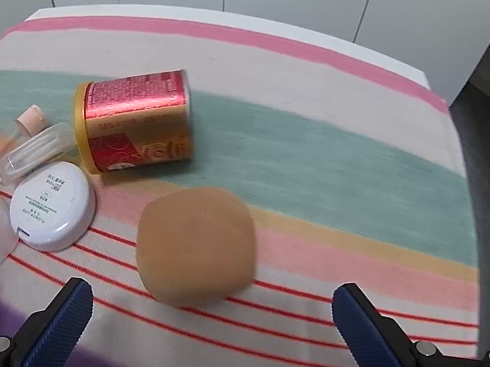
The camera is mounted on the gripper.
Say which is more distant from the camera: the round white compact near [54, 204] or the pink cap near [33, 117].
When the round white compact near [54, 204] and the pink cap near [33, 117] are compared by camera distance, the farther is the pink cap.
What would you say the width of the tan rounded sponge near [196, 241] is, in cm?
The tan rounded sponge near [196, 241] measures 6.1 cm across.
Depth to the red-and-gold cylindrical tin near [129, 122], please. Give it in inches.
The distance from the camera to the red-and-gold cylindrical tin near [129, 122] is 5.7 in.
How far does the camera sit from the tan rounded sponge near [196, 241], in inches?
Seen from the camera, the tan rounded sponge near [196, 241] lies at a depth of 5.8 in.
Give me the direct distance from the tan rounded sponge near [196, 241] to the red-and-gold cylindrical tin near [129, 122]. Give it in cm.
A string stretched from the tan rounded sponge near [196, 241] to the red-and-gold cylindrical tin near [129, 122] would measure 6.9 cm.
